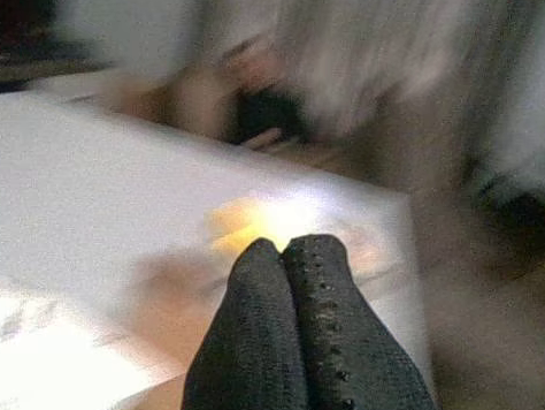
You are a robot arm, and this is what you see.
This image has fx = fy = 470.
- Of the two, point <248, 341> and point <16, 314>, which one is farther back?
- Point <16, 314>
- Need to know the nearer one: point <235, 332> or point <6, 349>.
- Point <235, 332>
- Say the depth of point <293, 318>.
- 7.0 centimetres
- Point <300, 364> — depth?
- 6.3 centimetres
- Estimate the true distance between point <293, 318> and point <235, 332>.
- 1.0 centimetres
- At what distance from the camera does point <338, 329> appear?
- 6.6 centimetres
- I'm wondering how far point <300, 364> is from point <338, 329>.
- 0.7 centimetres
- How distant is point <6, 349> from point <248, 341>?
- 20.3 centimetres
